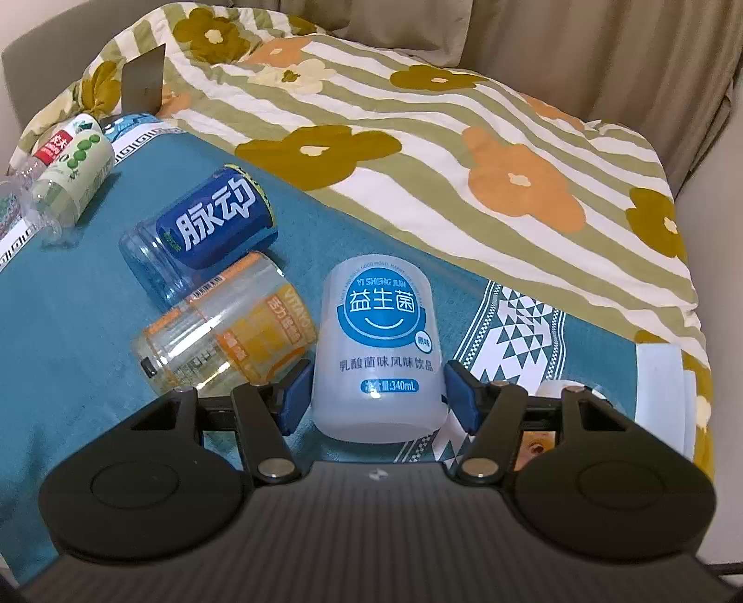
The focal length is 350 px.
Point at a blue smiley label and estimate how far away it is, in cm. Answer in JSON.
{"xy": [381, 306], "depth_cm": 14.4}
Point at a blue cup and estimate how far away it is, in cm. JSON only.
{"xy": [200, 237], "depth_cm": 16.5}
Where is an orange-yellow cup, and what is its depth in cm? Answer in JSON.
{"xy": [223, 334], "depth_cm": 13.4}
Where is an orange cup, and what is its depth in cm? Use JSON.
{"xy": [534, 445], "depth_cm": 12.1}
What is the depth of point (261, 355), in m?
0.14
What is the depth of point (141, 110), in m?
0.64
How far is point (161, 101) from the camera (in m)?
0.76
